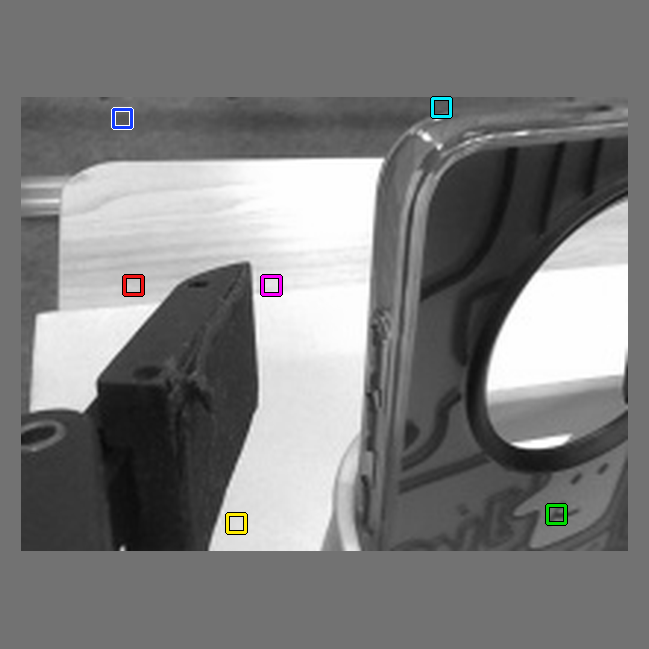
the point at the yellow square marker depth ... 8.3 in
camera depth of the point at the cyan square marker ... 61.5 in
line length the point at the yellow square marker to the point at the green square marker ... 4.7 in
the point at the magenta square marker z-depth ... 11.1 in
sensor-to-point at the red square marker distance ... 10.7 in
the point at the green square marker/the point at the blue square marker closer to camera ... the point at the green square marker
